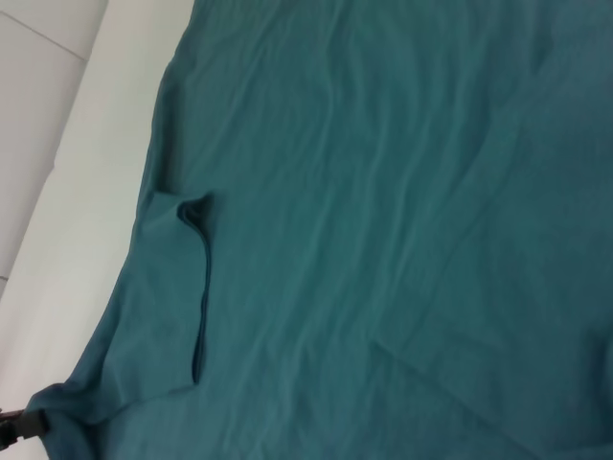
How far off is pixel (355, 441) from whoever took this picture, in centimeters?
28.4 cm.
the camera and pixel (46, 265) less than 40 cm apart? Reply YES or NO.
NO.
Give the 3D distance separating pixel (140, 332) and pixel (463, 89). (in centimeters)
31.2 cm.
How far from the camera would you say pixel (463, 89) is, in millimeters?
317 mm.
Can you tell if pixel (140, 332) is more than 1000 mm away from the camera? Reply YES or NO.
NO.
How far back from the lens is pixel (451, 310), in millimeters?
270 mm.
